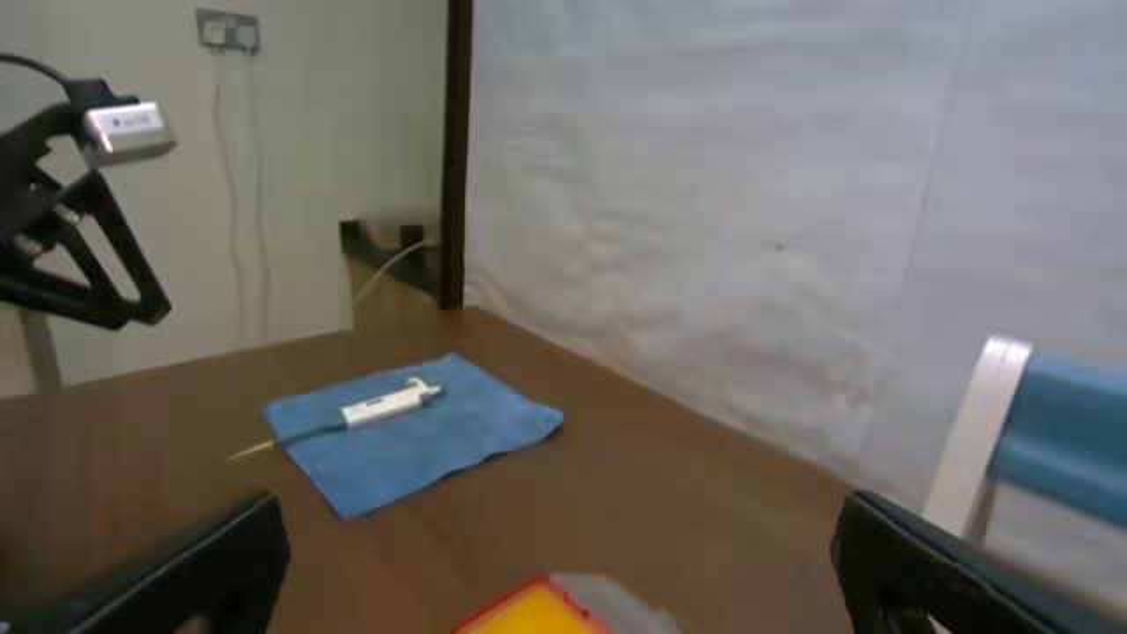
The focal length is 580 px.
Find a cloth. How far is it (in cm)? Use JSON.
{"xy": [374, 464], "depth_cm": 67.5}
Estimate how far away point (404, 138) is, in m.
2.04
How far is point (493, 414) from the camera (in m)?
0.79
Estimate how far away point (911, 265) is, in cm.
58.8
